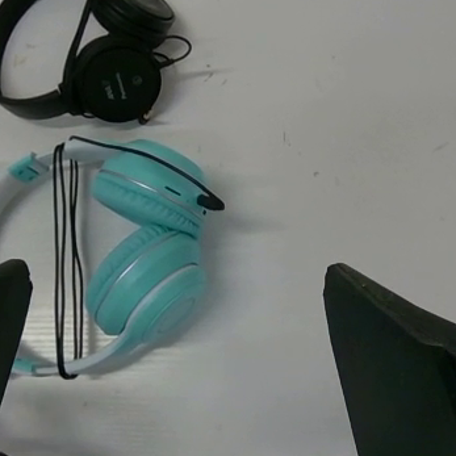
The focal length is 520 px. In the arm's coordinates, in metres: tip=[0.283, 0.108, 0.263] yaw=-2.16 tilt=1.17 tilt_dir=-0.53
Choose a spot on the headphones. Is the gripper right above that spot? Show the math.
Headphones: at (111, 83)
Going straight down, the gripper lands at: (236, 331)
Offset right in the picture ≈ -0.089 m
Offset up in the picture ≈ 0.186 m
Picture right, in the arm's axes = (cos(yaw), sin(yaw)) = (cos(-2.16), sin(-2.16)) = (-0.556, -0.831)
Picture up, in the arm's axes = (-sin(yaw), cos(yaw)) = (0.831, -0.556)
Move = offset right × picture right + offset up × picture up = -0.089 × (-0.556, -0.831) + 0.186 × (0.831, -0.556) = (0.204, -0.029) m
Target = tip + move = (0.283, 0.108) + (0.204, -0.029) = (0.487, 0.079) m
Length of the move = √(0.204² + (-0.029)²) = 0.206 m
Lined up (within 0.02 m)? 0.206 ≥ 0.02, so no
